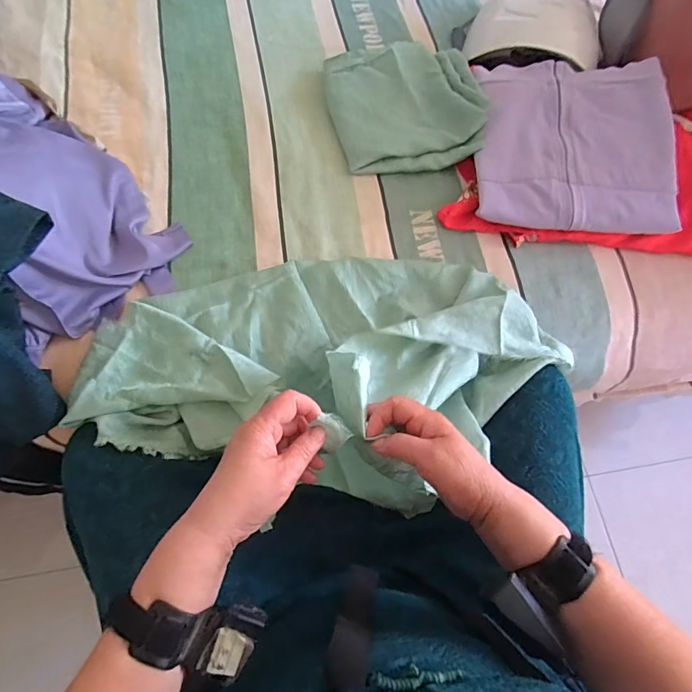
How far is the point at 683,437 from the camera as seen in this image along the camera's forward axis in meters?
1.00

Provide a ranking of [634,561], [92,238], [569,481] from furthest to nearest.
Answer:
[634,561] > [92,238] > [569,481]

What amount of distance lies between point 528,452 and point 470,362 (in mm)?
132

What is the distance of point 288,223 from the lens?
0.66 m

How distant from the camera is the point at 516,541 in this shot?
35.4 centimetres

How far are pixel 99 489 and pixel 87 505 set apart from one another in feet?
0.07

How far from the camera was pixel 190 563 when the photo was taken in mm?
312

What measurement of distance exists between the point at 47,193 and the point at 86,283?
0.396 ft

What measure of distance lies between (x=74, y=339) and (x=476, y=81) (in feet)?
2.40

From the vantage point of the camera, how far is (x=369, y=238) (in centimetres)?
66.3

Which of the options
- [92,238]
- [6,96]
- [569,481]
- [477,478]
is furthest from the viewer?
[6,96]

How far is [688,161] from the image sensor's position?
65.4cm

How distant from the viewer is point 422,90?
28.71 inches

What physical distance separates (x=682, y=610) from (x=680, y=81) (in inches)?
46.91

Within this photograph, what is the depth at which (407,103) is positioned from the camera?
0.72 meters

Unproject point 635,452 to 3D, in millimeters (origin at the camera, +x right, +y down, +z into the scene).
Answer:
(729, 268, 1083)

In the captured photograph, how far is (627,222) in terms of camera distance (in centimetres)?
62.0

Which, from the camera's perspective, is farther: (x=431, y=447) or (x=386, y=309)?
(x=386, y=309)

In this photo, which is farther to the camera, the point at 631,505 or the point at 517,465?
the point at 631,505

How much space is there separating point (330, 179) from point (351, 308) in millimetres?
230

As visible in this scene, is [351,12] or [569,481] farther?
[351,12]

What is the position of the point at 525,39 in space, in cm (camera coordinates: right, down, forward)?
(29.5, -50.4, 70.8)

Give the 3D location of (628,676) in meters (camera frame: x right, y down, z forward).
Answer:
(0.206, 0.241, 0.314)
